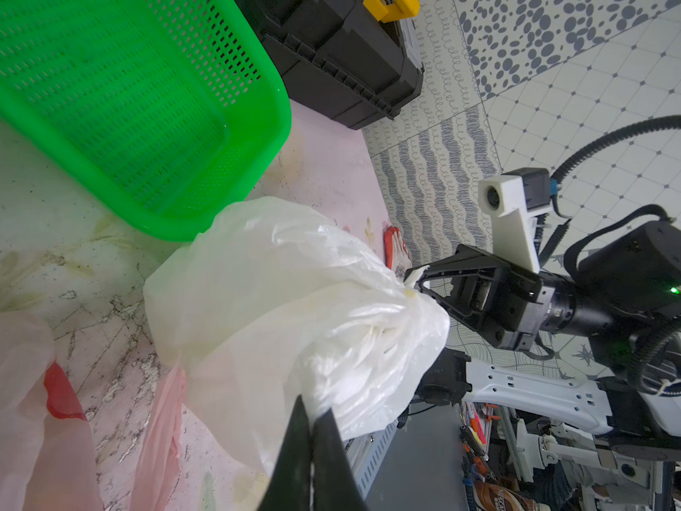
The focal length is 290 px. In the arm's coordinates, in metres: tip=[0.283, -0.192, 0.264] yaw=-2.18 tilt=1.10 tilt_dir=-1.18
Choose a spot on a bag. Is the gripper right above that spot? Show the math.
Bag: pixel (1, 448)
Spot straight below the gripper: (108, 386)
Error right in the image: about -0.066 m
Error up in the image: about -0.016 m
Image right, in the arm's axes = (cos(yaw), sin(yaw)) = (cos(-2.18), sin(-2.18)) = (-0.572, -0.820)
Image up, in the arm's axes = (-sin(yaw), cos(yaw)) = (0.820, -0.572)
Move = error right * image right + error up * image up = -0.066 * (-0.572, -0.820) + (-0.016) * (0.820, -0.572) = (0.025, 0.063) m
Goal = tip + move = (0.283, -0.192) + (0.025, 0.063) = (0.308, -0.129) m
Distance to move = sqrt(0.025^2 + 0.063^2) = 0.068 m
Lined up (within 0.02 m)? 0.068 >= 0.02, so no
